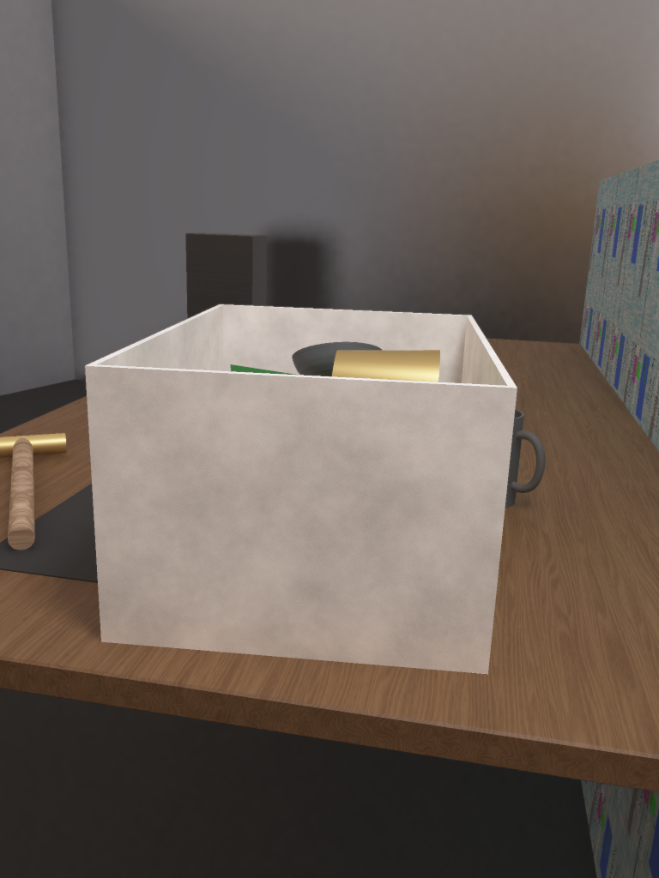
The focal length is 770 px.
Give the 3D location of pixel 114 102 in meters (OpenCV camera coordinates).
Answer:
(-1.228, -1.924, 4.388)

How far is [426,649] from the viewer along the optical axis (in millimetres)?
577

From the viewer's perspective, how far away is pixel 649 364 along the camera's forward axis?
1.269 meters

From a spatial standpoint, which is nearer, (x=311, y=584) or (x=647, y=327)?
(x=311, y=584)

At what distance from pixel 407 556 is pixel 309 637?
0.330 feet

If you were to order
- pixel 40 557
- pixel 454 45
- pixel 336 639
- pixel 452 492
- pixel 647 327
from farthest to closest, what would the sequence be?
pixel 454 45
pixel 647 327
pixel 40 557
pixel 336 639
pixel 452 492

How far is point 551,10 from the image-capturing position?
3.211 meters

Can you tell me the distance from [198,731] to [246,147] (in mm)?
3224

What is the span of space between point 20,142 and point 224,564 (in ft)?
14.949

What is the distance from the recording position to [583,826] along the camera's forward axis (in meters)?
1.449

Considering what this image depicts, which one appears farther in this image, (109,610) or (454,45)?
(454,45)

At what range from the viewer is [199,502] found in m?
0.562

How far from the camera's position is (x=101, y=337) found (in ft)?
15.942

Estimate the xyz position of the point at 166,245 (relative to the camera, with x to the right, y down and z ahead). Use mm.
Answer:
(-941, -1120, 4447)

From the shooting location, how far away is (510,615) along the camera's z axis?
26.16 inches

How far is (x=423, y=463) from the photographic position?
0.537 m

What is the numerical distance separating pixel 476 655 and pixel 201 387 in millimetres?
283

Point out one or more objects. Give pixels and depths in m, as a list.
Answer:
- hammer (24,482): 0.868 m
